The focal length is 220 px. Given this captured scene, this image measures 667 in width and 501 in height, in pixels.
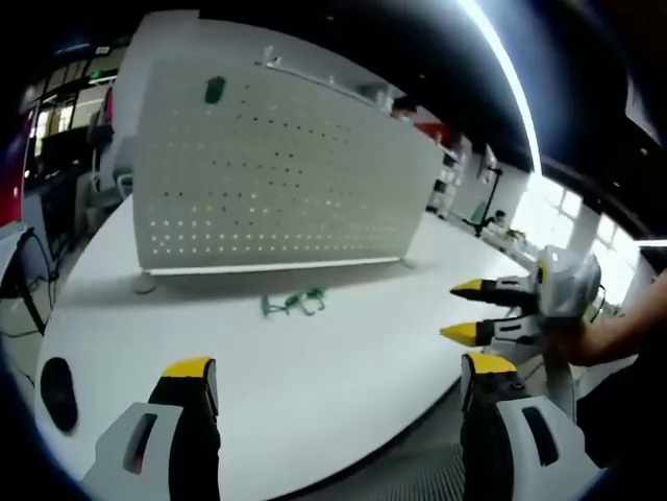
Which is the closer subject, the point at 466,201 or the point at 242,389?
the point at 242,389

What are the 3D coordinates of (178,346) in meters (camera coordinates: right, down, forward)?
(-0.207, 0.118, 0.219)

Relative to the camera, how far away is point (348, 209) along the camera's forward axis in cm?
48.0

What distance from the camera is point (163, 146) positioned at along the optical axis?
0.733ft

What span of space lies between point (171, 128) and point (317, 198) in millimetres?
301

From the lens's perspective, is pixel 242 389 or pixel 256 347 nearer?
pixel 242 389

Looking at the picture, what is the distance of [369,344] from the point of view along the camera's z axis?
0.333m

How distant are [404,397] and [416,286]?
348 millimetres

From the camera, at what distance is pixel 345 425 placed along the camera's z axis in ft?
0.656

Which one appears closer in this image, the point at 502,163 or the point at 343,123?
the point at 343,123

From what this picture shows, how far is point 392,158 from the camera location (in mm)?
469

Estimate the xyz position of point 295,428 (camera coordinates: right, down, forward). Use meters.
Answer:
(-0.044, 0.185, 0.183)

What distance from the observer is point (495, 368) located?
0.072 meters

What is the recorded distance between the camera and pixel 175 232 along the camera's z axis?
0.300 meters

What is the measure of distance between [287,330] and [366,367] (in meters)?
0.130

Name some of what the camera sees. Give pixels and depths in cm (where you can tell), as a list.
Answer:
- white table (313, 365): 27.1 cm
- white perforated mounting plate (276, 177): 35.8 cm
- black computer mouse (55, 392)

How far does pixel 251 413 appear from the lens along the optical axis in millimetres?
183

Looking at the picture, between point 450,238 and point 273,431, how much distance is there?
1.408 meters
